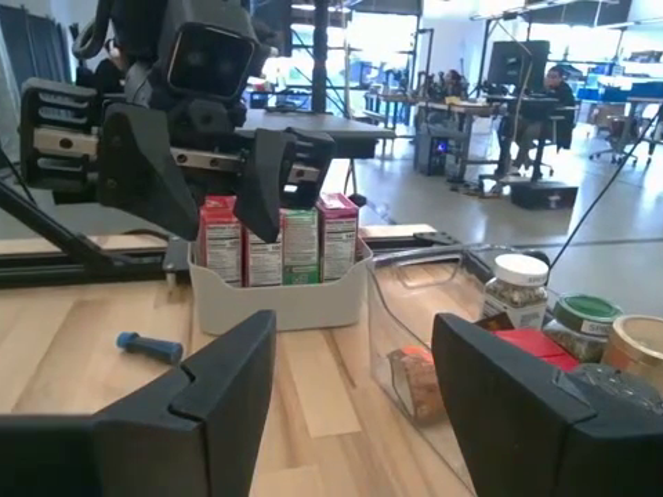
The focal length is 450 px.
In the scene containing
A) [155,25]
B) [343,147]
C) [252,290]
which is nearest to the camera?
[155,25]

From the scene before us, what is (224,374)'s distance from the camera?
7.1 centimetres

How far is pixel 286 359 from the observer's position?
43.8 cm

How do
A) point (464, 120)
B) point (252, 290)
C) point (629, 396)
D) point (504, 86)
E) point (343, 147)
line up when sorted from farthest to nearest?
point (464, 120) → point (504, 86) → point (343, 147) → point (252, 290) → point (629, 396)

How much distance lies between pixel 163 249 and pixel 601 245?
3259 millimetres

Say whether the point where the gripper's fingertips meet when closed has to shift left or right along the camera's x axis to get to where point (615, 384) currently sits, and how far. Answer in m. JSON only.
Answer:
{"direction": "right", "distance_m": 0.140}

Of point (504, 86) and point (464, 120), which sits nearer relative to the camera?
point (504, 86)

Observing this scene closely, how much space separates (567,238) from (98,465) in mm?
3595

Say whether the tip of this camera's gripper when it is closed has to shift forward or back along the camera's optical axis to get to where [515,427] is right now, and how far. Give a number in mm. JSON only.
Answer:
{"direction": "back", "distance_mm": 40}

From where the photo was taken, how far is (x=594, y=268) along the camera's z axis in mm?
2755

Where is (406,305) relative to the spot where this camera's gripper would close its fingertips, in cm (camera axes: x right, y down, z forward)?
(8.4, 5.1, 44.2)

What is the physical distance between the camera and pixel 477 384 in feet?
0.268

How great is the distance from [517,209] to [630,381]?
152.86 inches

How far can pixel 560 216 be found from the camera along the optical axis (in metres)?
3.712

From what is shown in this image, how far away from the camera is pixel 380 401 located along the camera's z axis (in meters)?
0.389

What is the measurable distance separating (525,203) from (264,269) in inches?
153.74

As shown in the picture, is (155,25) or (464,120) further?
(464,120)

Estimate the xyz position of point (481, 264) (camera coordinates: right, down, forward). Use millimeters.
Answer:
(209, 22, 632)

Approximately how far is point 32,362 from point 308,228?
29.5 cm

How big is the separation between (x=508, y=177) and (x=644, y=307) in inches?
83.58

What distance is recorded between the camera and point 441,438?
35.1 centimetres

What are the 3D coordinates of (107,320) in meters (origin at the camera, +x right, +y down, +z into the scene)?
(-0.247, 0.080, 0.486)

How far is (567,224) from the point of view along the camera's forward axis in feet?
11.430

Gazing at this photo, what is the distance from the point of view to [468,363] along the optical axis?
0.085 m

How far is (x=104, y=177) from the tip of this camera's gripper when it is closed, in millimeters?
189

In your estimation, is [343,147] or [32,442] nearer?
[32,442]

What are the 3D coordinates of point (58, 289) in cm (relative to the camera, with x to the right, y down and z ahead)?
(-34.0, 5.1, 54.8)
